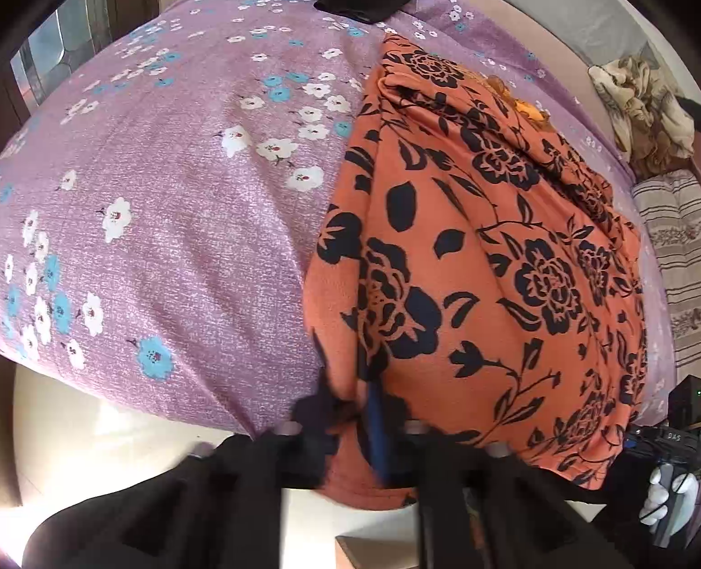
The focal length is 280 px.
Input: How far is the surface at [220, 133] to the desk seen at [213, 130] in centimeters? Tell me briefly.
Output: I don't see a desk.
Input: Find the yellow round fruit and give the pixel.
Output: There isn't a yellow round fruit in this view.
